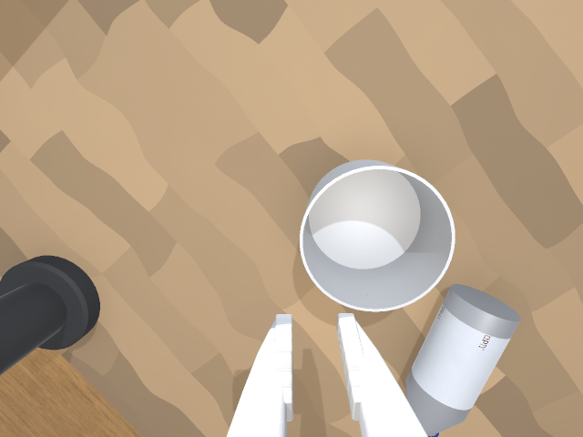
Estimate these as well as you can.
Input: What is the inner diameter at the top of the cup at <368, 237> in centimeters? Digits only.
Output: 9
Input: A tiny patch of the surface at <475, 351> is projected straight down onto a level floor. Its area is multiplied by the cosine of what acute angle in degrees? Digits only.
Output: 10
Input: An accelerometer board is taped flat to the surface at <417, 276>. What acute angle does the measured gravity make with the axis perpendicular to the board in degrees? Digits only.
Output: 89
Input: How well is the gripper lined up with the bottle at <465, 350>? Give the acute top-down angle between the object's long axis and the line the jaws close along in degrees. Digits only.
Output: 72
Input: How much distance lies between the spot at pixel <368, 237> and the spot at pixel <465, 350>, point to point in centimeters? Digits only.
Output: 11
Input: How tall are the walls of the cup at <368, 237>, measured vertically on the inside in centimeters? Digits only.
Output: 7
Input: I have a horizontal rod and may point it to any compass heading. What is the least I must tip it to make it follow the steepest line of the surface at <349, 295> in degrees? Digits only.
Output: 89
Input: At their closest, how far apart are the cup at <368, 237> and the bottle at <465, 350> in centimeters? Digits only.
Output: 4
